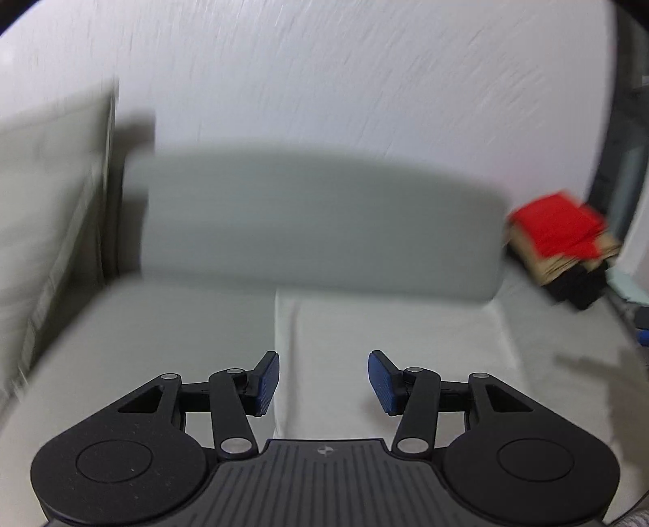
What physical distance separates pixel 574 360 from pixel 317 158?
0.608 m

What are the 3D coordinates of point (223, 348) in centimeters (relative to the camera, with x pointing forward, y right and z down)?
(41.7, -15.2, 8.8)

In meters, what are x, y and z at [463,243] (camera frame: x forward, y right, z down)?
(0.573, 0.282, -0.091)

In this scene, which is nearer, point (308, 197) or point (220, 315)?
point (220, 315)

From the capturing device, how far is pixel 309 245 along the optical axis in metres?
0.572

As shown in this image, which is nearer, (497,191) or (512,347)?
(512,347)

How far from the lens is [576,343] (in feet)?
1.294

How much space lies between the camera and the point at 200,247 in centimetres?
57.3

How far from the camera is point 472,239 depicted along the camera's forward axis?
57.2 centimetres

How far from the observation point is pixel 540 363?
0.416 metres

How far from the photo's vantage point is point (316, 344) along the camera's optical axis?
443mm

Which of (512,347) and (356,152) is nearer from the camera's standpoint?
(512,347)

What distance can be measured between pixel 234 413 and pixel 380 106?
675 mm

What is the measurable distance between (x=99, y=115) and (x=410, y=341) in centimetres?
78.9

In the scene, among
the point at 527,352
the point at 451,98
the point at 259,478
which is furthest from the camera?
the point at 451,98

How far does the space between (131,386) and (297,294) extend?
32.1cm

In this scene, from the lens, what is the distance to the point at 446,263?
579 millimetres

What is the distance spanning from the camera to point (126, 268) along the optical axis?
0.585 metres

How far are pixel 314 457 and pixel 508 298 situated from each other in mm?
625

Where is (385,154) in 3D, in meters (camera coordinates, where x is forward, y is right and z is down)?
(0.633, 0.133, -0.304)

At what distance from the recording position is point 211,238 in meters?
0.570

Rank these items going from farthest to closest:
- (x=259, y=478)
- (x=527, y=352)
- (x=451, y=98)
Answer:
1. (x=451, y=98)
2. (x=527, y=352)
3. (x=259, y=478)

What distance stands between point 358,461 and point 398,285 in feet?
1.798
